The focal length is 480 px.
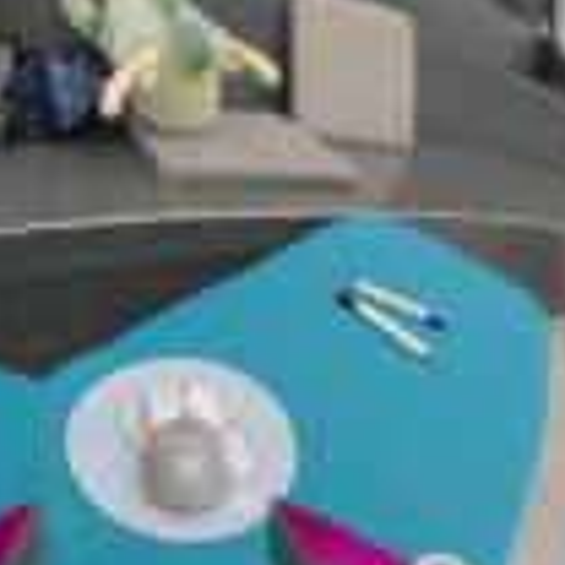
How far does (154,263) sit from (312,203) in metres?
0.331

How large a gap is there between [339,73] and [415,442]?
115.3 cm

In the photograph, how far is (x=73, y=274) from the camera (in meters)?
0.712

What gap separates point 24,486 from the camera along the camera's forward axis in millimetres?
307

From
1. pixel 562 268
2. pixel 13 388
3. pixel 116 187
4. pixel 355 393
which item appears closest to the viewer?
pixel 13 388

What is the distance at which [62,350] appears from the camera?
2.542 ft

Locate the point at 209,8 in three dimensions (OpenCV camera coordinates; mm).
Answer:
(-147, -736, 1110)

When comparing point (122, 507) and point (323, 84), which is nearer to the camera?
point (122, 507)

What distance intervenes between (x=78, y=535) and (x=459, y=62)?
6.234 ft

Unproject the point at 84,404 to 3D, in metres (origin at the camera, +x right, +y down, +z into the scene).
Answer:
(-0.174, 0.109, 0.387)

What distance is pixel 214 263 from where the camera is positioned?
0.829m

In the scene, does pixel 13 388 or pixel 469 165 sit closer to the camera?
pixel 13 388

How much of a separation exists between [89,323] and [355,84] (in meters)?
1.054

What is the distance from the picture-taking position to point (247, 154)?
38.66 inches

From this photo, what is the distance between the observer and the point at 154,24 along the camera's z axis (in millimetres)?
836

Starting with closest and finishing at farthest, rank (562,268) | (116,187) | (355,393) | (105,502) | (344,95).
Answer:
(105,502) < (355,393) < (116,187) < (344,95) < (562,268)

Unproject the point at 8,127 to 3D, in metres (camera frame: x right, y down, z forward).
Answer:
(-0.604, -0.378, 0.925)

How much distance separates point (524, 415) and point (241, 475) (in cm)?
39.5

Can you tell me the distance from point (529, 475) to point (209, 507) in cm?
37.6

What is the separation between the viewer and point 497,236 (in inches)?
47.18

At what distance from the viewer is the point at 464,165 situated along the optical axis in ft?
5.188

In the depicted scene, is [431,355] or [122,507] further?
[431,355]

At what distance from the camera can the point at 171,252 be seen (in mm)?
778
